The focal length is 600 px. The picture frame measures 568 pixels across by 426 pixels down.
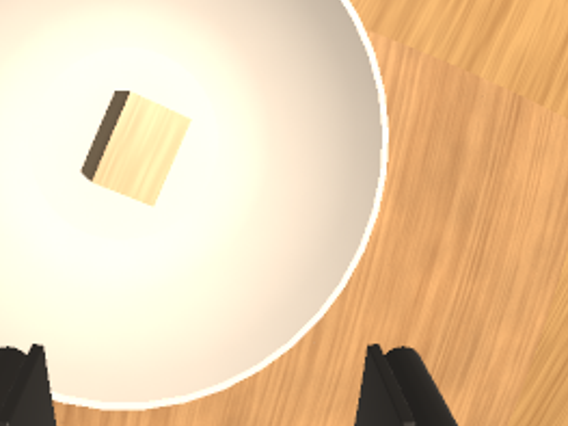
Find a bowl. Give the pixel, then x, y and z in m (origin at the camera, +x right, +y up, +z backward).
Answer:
(39, 104), at (-0.091, 0.042, -0.210)

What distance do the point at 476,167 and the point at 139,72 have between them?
19.5cm

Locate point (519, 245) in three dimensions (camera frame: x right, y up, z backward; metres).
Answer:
(0.149, -0.019, -0.359)

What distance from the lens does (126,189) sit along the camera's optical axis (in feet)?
0.68

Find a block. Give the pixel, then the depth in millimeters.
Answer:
(134, 148), 204 millimeters

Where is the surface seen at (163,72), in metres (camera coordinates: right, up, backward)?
(-0.047, 0.056, -0.230)

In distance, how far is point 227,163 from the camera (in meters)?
0.25

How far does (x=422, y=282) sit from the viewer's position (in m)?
0.32

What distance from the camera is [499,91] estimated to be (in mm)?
324

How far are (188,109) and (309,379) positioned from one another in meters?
0.15

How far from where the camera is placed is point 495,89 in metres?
0.32

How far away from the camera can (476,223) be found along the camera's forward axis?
0.34m

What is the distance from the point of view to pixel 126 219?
0.23 metres

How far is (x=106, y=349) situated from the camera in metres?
0.21
